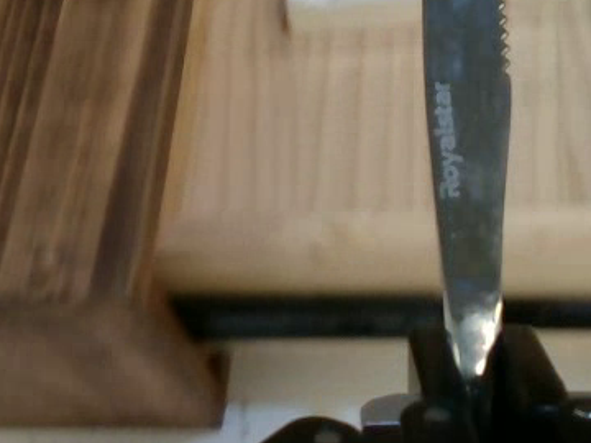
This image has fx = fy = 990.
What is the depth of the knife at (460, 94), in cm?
16.5
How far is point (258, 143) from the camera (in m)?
0.491
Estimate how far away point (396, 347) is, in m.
0.408
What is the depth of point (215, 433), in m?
0.447
